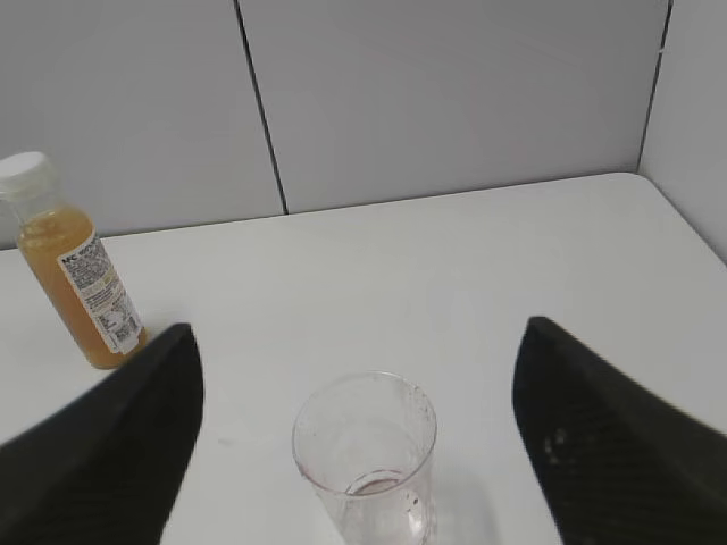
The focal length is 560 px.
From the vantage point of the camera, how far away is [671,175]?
0.54 meters

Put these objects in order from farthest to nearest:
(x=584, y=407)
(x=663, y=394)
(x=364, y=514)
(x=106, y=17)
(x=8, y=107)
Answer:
(x=8, y=107) > (x=106, y=17) > (x=663, y=394) > (x=364, y=514) > (x=584, y=407)

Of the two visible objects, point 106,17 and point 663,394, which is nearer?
point 663,394

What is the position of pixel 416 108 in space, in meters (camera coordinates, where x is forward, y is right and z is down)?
(0.542, 0.049, -0.140)

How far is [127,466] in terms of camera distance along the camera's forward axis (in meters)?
0.09

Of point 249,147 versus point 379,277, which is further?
point 249,147

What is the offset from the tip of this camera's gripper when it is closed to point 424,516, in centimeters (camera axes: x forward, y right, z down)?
(17.4, 3.2, 11.4)

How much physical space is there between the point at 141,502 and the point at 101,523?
14mm

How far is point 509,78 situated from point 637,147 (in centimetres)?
16.3

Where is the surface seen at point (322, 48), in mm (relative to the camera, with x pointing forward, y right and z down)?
(504, -40, -184)

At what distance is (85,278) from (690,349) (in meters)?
0.44

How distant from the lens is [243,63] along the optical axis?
19.96 inches

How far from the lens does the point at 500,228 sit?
0.54 m

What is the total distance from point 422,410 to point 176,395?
208 millimetres

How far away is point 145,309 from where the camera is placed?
51.3 cm

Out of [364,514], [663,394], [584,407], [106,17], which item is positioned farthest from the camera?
[106,17]

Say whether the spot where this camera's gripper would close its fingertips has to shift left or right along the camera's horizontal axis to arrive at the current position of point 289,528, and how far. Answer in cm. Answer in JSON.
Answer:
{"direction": "left", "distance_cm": 4.5}

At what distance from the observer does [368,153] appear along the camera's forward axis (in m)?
0.57

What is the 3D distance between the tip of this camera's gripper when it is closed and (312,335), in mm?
342

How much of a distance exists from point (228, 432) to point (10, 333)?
26.1 centimetres

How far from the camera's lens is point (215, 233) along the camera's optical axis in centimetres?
59.6

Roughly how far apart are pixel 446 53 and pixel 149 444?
1.576 ft

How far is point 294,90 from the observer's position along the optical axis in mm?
527

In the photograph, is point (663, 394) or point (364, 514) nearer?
point (364, 514)

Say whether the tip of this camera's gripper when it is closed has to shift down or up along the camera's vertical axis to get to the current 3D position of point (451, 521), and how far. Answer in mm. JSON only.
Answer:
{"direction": "down", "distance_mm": 130}

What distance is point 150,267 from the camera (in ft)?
1.85

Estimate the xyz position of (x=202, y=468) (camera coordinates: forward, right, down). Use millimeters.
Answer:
(374, -109, 144)
